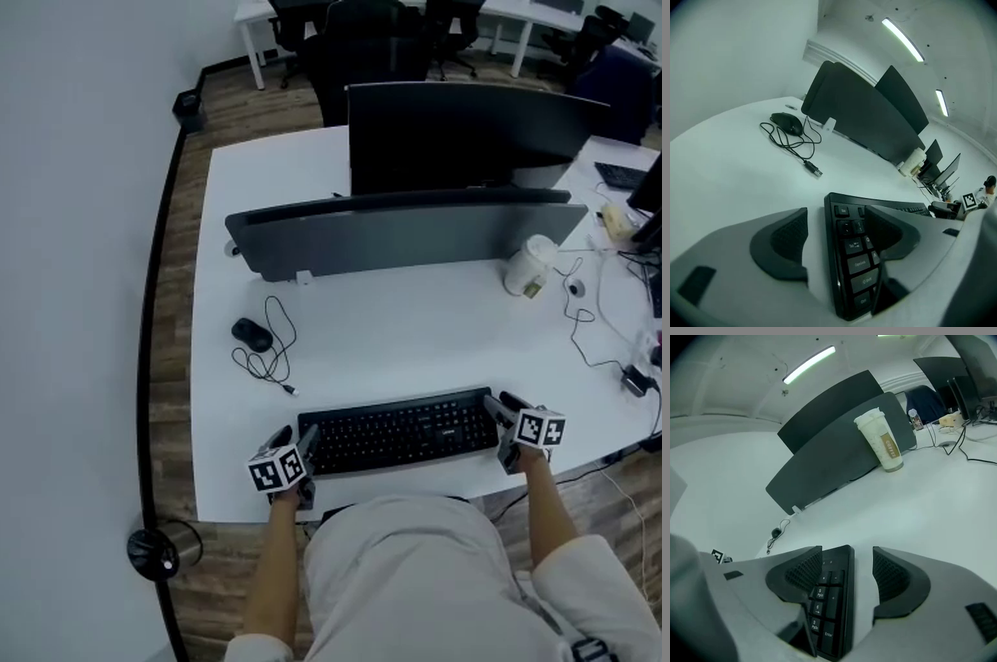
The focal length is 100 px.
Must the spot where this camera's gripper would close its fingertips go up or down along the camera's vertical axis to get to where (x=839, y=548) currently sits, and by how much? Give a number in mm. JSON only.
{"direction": "down", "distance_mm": 20}

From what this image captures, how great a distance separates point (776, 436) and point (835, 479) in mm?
2905

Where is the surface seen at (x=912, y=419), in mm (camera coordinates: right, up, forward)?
(627, 672, 497)

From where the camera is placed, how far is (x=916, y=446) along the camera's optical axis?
0.294 meters

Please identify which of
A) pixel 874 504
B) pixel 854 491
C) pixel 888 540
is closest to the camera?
pixel 888 540

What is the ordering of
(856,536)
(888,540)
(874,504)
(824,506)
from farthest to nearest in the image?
(824,506) > (874,504) > (856,536) > (888,540)

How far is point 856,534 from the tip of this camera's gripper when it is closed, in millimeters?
71

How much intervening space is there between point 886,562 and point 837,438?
0.401 m

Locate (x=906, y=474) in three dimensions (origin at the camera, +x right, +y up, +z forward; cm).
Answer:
(18.8, 6.4, 20.4)

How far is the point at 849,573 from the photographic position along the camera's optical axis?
0.320ft

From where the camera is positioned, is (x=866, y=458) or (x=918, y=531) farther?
(x=866, y=458)

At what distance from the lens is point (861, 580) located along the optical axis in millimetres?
96

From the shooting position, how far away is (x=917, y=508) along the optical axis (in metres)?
0.118

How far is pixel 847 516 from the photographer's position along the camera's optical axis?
23.5 cm

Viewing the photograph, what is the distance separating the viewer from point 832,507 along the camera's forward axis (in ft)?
1.115

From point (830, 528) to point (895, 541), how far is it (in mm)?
160

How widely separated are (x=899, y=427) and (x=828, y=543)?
445 mm

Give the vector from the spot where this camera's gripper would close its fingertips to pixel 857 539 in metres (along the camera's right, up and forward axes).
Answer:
(0.031, -0.019, 0.051)

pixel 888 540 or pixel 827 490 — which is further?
pixel 827 490

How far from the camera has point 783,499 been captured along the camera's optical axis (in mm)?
562

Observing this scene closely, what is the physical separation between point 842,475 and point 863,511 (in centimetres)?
24.9

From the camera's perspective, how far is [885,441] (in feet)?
0.693

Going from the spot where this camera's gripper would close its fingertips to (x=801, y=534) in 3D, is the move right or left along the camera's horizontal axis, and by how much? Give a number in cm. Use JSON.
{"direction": "left", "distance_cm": 12.3}

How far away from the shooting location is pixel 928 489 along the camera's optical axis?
0.411 ft

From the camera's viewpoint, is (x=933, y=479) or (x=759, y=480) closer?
(x=933, y=479)

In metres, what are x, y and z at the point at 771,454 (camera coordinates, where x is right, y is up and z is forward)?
(-1.340, 0.922, 1.847)

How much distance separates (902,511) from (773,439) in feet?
9.796
